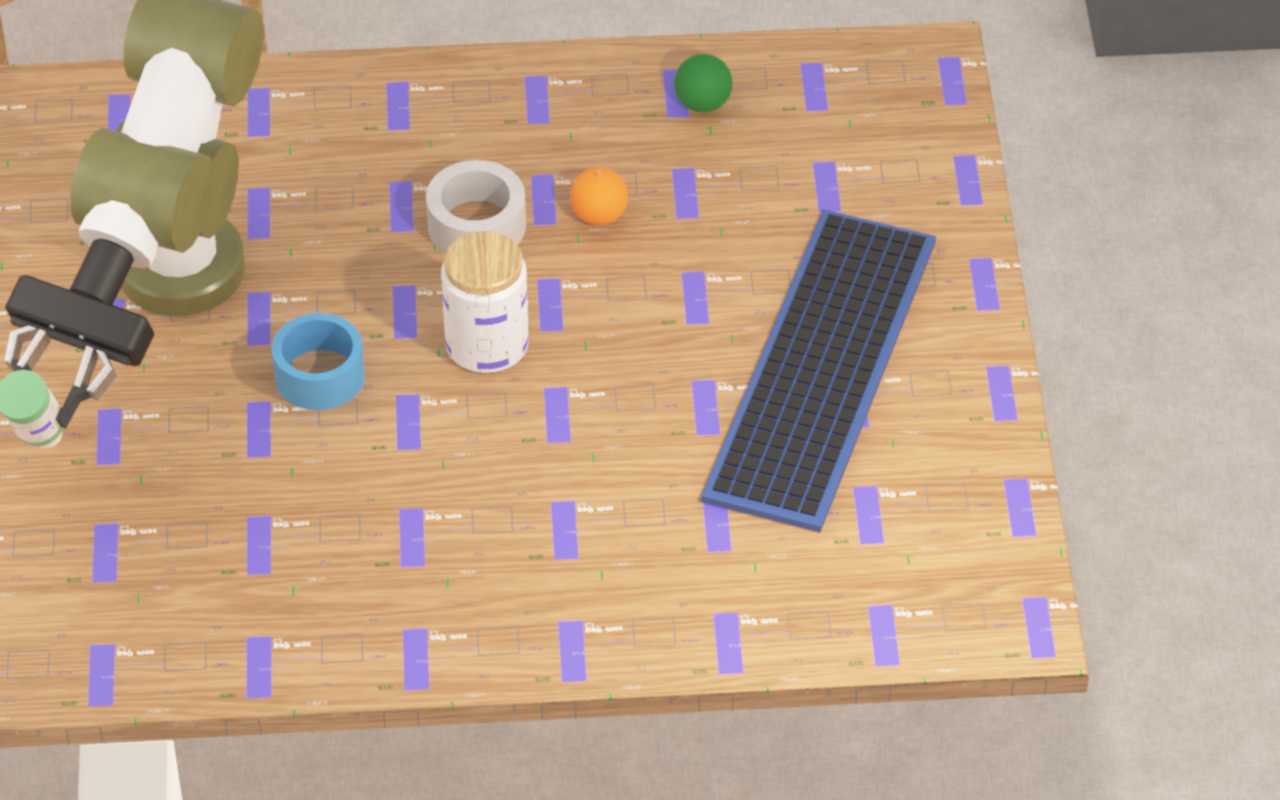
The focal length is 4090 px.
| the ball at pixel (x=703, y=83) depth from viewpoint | 458 cm |
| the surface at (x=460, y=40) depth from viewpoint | 591 cm |
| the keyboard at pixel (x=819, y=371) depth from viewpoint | 435 cm |
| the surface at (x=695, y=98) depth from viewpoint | 459 cm |
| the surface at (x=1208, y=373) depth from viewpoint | 549 cm |
